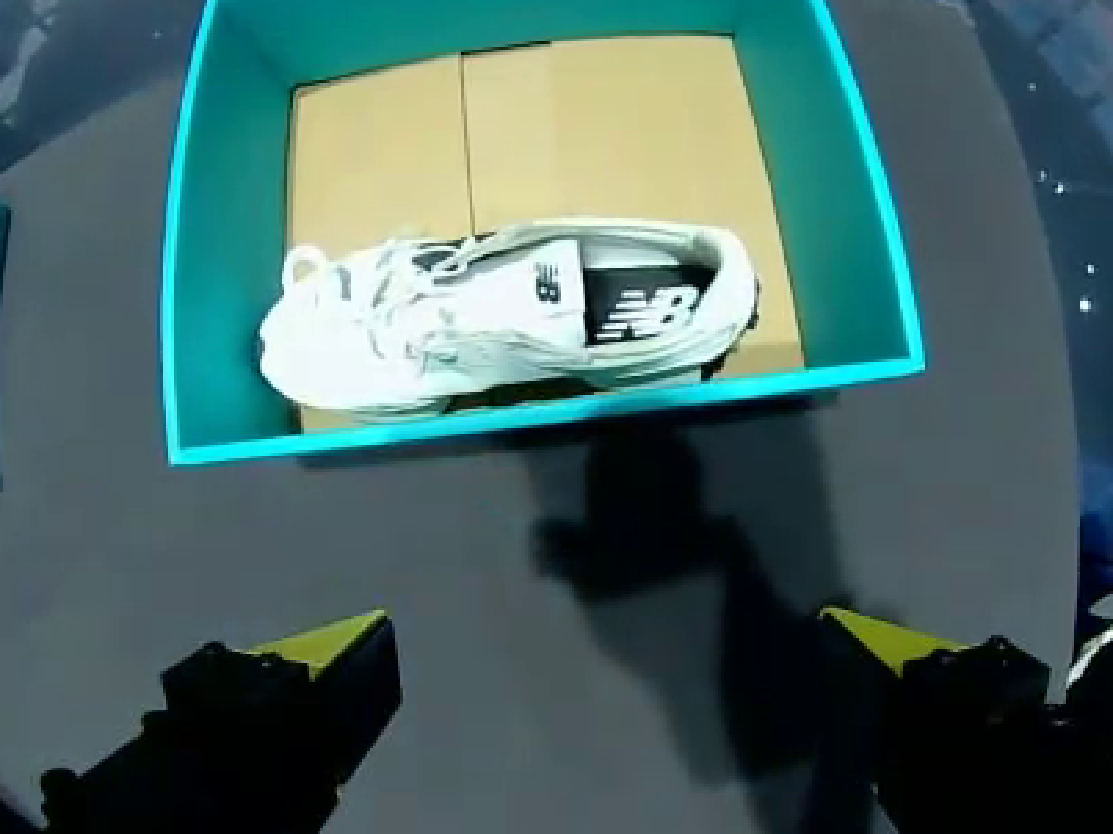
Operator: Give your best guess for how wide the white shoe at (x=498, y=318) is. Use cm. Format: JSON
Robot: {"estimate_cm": 7.7}
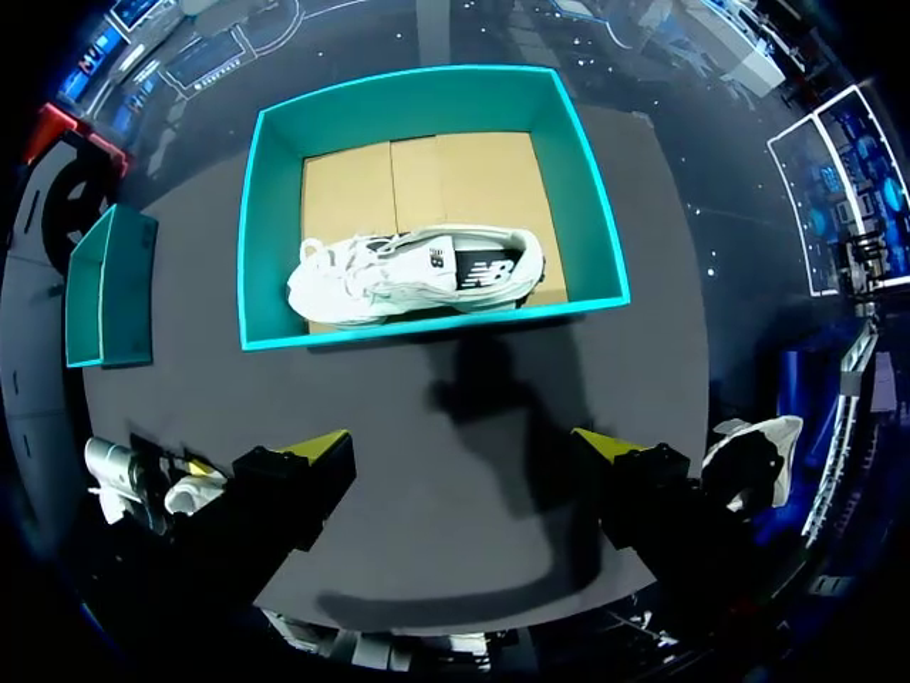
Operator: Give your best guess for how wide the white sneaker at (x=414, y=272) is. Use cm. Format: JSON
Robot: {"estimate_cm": 7.8}
